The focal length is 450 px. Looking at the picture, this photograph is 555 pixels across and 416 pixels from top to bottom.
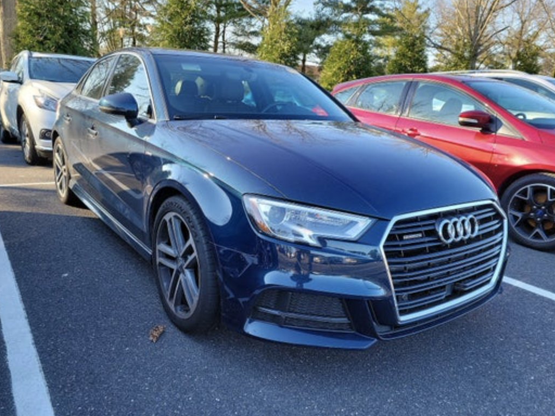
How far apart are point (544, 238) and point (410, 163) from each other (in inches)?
95.8

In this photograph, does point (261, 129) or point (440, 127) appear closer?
point (261, 129)

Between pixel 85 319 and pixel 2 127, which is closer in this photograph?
pixel 85 319

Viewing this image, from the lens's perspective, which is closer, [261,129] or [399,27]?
[261,129]

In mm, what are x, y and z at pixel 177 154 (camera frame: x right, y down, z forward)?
(-528, -282, 2356)

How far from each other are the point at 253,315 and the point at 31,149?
5.38 metres

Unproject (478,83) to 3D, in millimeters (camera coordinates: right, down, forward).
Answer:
(2150, -1330, 4783)

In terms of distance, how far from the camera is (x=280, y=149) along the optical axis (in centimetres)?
224

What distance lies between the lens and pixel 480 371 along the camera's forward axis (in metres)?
2.22

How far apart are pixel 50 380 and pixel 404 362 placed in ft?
5.50

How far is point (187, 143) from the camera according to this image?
2.35m

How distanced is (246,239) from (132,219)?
4.14 ft

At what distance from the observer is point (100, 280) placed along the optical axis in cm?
297

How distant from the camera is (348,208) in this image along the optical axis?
1.89 meters

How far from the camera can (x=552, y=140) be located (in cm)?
397

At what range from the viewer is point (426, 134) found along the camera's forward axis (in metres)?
4.78

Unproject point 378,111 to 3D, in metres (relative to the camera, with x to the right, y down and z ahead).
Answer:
(1.23, -1.16, 5.40)

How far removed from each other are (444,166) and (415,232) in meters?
0.66

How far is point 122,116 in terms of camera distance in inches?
117

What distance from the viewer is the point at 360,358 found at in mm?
2268

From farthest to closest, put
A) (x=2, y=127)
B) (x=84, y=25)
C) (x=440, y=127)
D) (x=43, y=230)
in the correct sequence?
1. (x=84, y=25)
2. (x=2, y=127)
3. (x=440, y=127)
4. (x=43, y=230)

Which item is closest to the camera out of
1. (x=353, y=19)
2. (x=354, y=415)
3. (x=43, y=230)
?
(x=354, y=415)

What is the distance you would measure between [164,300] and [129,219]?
0.69m
